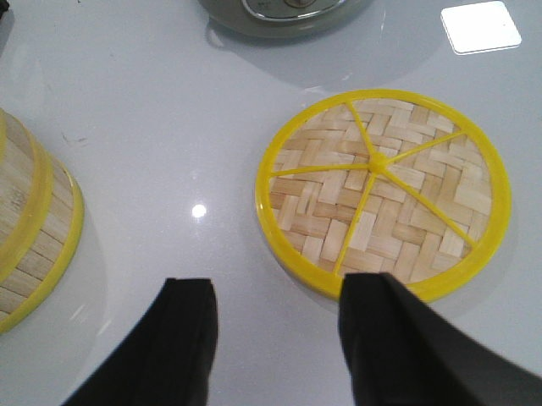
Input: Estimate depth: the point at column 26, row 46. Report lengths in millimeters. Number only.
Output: 576
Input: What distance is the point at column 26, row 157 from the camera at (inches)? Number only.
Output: 13.9
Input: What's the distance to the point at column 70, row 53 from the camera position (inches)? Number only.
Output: 21.9
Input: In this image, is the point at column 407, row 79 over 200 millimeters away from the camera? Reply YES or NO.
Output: YES
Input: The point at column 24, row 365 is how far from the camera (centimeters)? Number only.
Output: 35.5
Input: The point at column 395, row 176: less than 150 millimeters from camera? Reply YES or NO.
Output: NO
